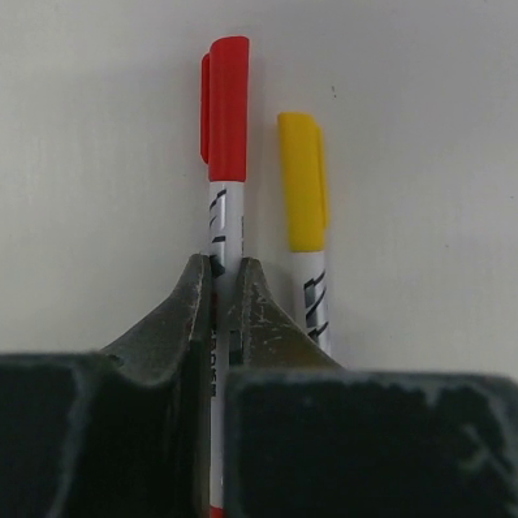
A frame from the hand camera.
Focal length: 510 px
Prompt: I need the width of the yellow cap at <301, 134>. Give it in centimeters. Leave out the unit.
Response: 1.3

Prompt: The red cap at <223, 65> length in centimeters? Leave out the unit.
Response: 4.0

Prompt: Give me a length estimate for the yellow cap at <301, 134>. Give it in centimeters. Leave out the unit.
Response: 4.0

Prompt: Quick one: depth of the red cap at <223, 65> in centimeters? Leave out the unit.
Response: 14.2

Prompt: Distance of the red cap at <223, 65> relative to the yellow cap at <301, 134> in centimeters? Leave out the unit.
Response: 3.0

